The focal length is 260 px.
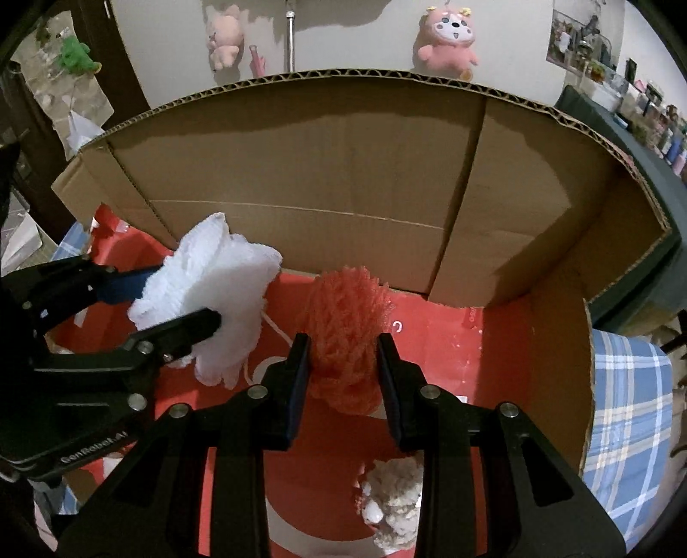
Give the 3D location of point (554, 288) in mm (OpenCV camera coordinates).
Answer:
(116, 8, 109)

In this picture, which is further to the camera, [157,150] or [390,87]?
[157,150]

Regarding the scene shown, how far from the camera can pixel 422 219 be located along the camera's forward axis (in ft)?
0.383

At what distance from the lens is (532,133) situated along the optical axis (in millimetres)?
63

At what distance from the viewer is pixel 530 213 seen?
9.1 centimetres

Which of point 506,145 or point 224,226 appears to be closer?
point 506,145

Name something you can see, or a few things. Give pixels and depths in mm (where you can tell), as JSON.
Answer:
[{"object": "small cream fluffy toy", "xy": [395, 502]}, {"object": "orange mesh puff", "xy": [346, 339]}, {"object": "corrugated cardboard box", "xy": [300, 171], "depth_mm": 111}]

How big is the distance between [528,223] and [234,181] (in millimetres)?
146

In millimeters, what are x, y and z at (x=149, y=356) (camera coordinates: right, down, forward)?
(-79, 34, 84)

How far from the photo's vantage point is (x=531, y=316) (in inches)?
5.16

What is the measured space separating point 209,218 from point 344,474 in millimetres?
174

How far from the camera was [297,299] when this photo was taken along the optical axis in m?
0.185

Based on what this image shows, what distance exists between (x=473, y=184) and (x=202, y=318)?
0.135 metres

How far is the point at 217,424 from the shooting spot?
0.064 m

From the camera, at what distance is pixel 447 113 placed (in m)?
0.071

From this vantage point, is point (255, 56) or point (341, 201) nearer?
point (341, 201)

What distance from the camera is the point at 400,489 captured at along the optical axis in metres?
0.092

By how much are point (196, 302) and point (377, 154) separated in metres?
0.110
